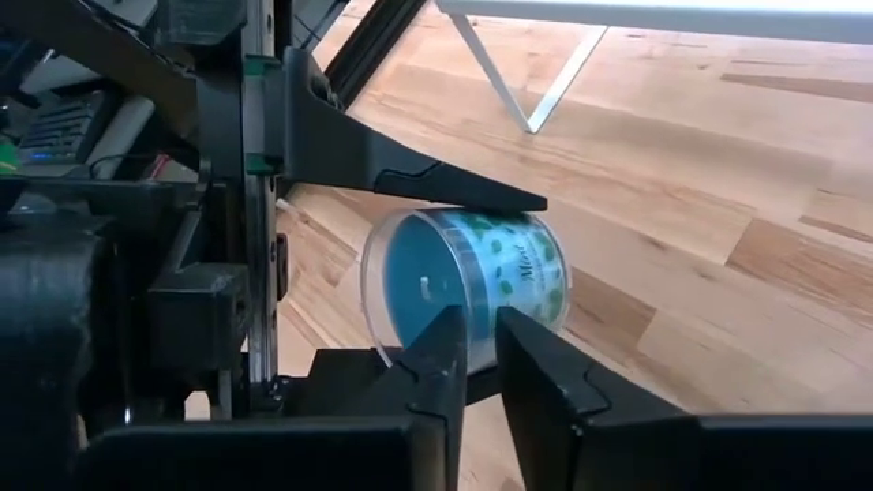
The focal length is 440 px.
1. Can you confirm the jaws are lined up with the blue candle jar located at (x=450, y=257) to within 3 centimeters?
Yes
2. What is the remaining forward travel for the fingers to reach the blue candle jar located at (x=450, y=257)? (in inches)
Approx. 0.4 inches
